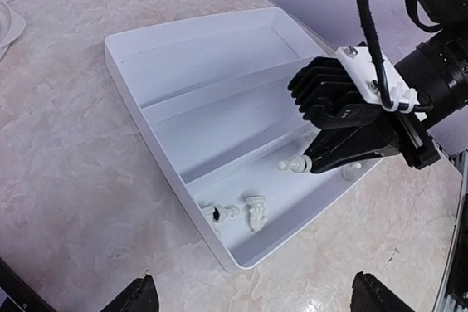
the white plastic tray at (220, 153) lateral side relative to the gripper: Left.
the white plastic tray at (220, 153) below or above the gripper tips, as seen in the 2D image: Above.
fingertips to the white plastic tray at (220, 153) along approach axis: 19.2 cm.
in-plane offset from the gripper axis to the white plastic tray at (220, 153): 2.9 cm left, then 4.3 cm down.
